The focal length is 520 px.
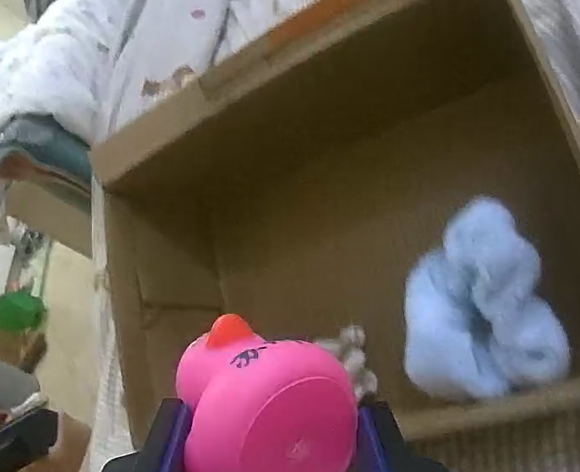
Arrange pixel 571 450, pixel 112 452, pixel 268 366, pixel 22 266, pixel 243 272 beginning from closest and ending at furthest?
pixel 268 366
pixel 571 450
pixel 243 272
pixel 112 452
pixel 22 266

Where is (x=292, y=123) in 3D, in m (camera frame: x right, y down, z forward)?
(0.001, -0.067, 0.308)

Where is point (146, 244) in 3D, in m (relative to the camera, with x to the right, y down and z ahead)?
(-0.100, 0.005, 0.354)

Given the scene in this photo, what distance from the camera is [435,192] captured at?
0.999ft

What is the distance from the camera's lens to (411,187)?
1.036 feet

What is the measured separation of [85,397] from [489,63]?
1579mm

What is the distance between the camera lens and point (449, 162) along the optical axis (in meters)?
0.30

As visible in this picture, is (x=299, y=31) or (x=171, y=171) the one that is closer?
(x=171, y=171)

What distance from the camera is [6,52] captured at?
845 millimetres

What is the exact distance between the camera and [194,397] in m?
0.11

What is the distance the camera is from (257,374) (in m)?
0.10

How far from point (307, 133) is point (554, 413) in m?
0.21

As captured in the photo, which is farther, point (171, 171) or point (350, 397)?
point (171, 171)

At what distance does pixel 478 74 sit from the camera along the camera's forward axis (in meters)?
0.28

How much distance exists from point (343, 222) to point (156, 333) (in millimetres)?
144

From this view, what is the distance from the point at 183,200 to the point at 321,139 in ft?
0.38

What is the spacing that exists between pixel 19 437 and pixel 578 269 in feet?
0.91

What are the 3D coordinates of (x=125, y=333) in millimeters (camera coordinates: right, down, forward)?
(-104, 61, 314)

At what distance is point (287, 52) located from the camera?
1.409 ft

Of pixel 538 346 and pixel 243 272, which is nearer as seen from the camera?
pixel 538 346

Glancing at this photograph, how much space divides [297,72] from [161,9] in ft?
2.07

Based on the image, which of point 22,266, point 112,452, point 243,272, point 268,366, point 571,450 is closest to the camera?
point 268,366

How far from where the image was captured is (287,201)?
1.216 feet
